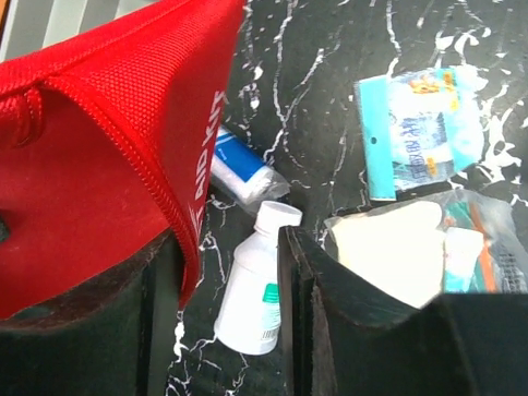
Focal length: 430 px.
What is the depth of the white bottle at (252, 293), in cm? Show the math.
Real size ≈ 10.2 cm
Edges: (241, 352), (271, 202)
Size in the image = √((271 − 241)² + (352 − 202)²) = 153 px
Depth = focal length × real size ÷ size in the image = 430 × 10.2 ÷ 153 = 28.7 cm
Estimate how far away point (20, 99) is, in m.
0.111
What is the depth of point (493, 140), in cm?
26.4
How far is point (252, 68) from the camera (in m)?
0.312
